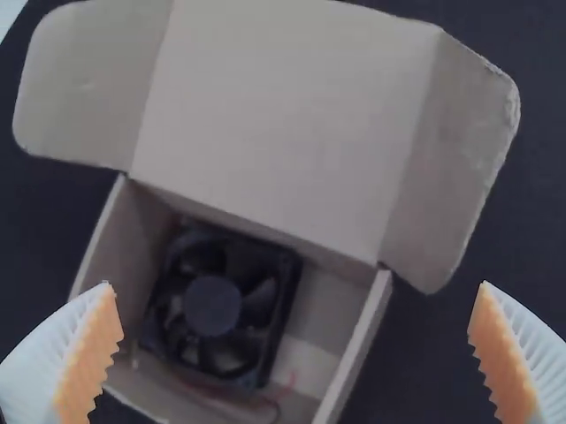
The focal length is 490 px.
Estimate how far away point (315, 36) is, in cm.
23.8
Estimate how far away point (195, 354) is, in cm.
31.9
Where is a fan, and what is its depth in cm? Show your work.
Location: (221, 310)
Edges: (199, 372), (241, 236)
Size in pixels = sqrt((241 - 199)^2 + (372 - 236)^2) = 142 px
Actual size ≈ 9.8 cm
Distance = focal length * actual size / size in pixels = 490 * 9.8 / 142 = 33.8 cm
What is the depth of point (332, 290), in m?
0.332
